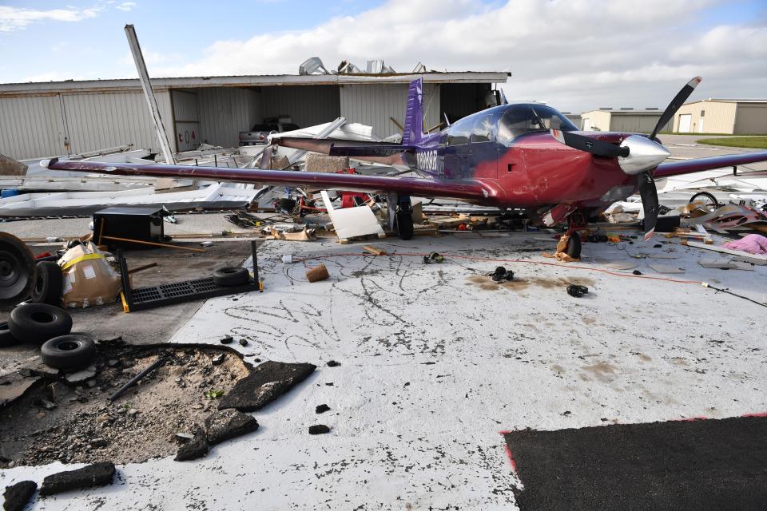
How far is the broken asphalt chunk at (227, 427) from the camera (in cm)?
294.9
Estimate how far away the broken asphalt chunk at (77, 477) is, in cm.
246.9
